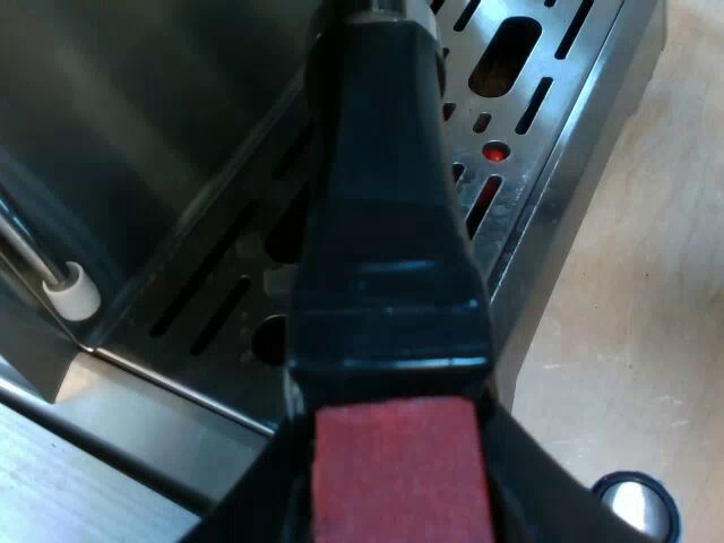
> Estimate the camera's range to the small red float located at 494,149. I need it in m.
0.283 m.
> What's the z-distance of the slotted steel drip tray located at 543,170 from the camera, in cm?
27.2 cm.
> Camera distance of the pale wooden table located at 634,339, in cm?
28.7 cm.
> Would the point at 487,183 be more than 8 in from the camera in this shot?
Yes.
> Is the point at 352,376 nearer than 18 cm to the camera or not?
Yes.
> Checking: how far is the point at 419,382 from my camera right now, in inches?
3.3 in.
